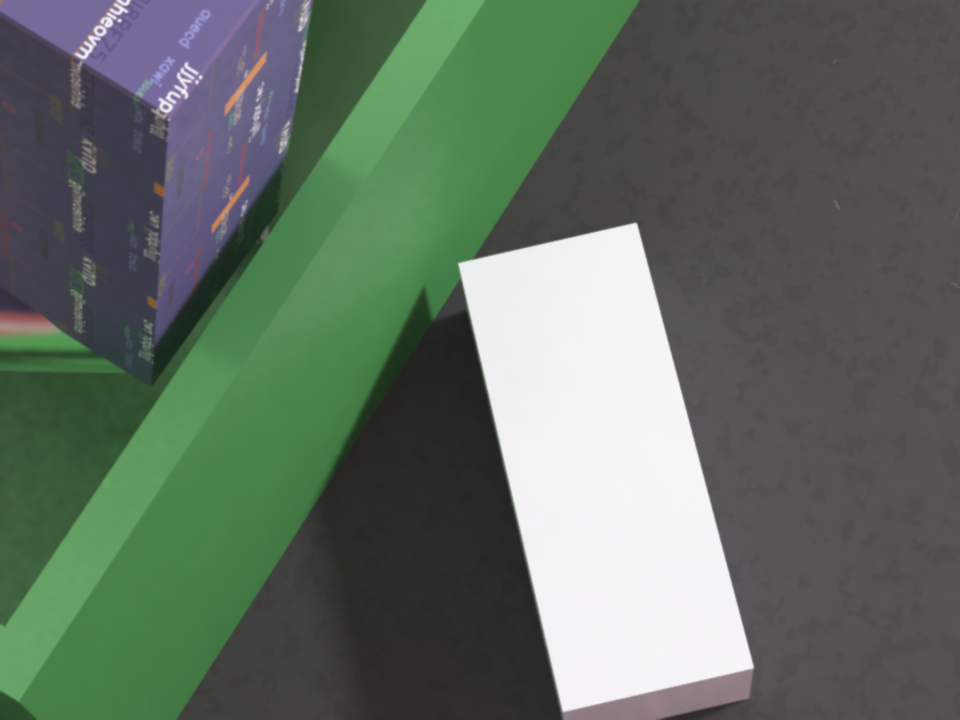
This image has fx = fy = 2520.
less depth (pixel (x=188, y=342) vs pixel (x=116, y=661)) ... pixel (x=116, y=661)
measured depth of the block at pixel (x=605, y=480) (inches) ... 26.4
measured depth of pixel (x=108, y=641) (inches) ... 23.9
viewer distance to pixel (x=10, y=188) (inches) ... 22.7
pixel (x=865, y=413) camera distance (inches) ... 27.9
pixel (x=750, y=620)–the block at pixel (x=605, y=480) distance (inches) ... 2.3
